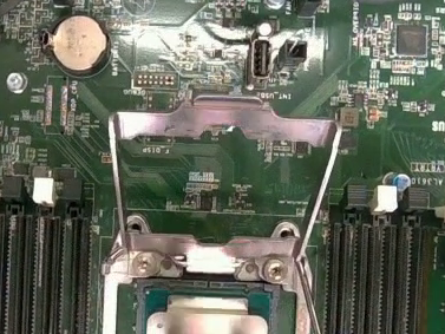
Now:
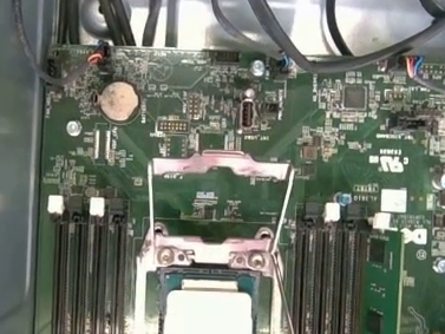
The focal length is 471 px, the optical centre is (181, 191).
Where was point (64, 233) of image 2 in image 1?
[1, 230]
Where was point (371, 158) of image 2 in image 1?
[434, 125]
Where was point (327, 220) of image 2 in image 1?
[378, 210]
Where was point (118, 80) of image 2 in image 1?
[79, 14]
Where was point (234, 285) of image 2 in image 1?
[242, 304]
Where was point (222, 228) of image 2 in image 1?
[225, 223]
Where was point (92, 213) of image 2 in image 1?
[37, 199]
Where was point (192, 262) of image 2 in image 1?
[184, 271]
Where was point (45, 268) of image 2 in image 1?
out of view
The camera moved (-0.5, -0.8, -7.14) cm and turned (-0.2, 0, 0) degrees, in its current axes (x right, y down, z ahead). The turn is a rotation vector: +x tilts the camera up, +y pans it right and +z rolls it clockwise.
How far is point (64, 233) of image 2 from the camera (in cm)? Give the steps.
Same point in image 1: (1, 230)
Lens distortion: small
Without the rotation = (1, 230) rotated by (0.2, 0, 0) degrees = (1, 228)
Parallax in x = 1 - 64 = -63 px
Pixels from centre = 1 - 181 = -180 px
Depth = (focal length × move right - pixels from centre × move ahead) / parallax = (471 × (-0.5) - (-180) × (-7.14)) / (-63) = (-235.5 - 1285.2) / (-63) = -1520.7 / (-63) = 24.1 cm
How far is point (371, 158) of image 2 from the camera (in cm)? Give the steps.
Same point in image 1: (434, 125)
Lens distortion: small
Without the rotation = (434, 125) rotated by (0.2, 0, 0) degrees = (434, 123)
Parallax in x = 434 - 371 = 63 px
Pixels from centre = 434 - 181 = 253 px
Depth = (focal length × move right - pixels from centre × move ahead) / parallax = (471 × (-0.5) - 253 × (-7.14)) / 63 = (-235.5 - (-1806.42)) / 63 = 1570.92 / 63 = 24.9 cm
